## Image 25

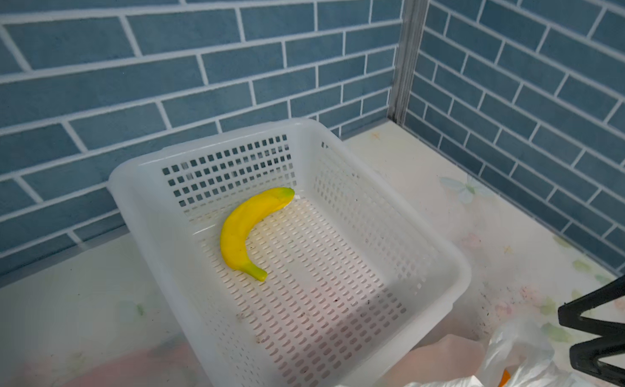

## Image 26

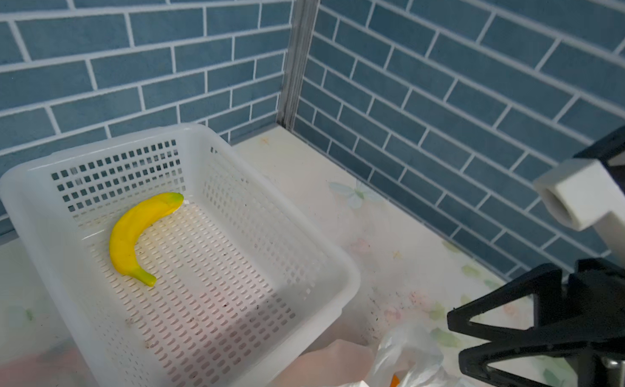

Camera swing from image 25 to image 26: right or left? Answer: right
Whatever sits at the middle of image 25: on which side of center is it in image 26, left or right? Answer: left
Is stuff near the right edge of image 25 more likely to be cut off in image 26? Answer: no
